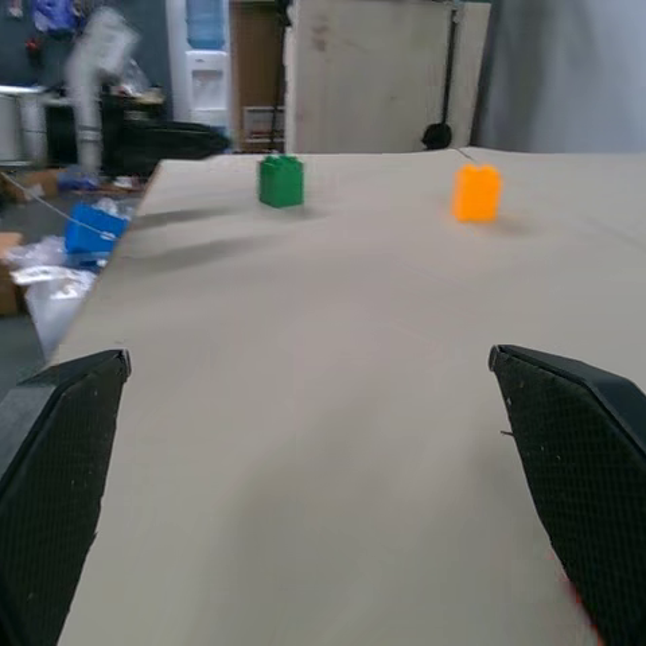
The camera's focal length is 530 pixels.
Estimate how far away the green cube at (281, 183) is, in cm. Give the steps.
Real size: about 4.4 cm
Edge pixels: (281, 155), (281, 206)
Size in pixels = 206 - 155 = 51 px
Depth = focal length * real size / size in pixels = 530 * 4.4 / 51 = 45.7 cm
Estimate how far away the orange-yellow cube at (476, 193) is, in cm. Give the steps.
Real size: about 4.5 cm
Edge pixels: (474, 221), (478, 167)
Size in pixels = sqrt((478 - 474)^2 + (221 - 167)^2) = 54 px
Depth = focal length * real size / size in pixels = 530 * 4.5 / 54 = 44.2 cm
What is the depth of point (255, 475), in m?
0.20
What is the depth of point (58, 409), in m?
0.07
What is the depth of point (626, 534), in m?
0.07
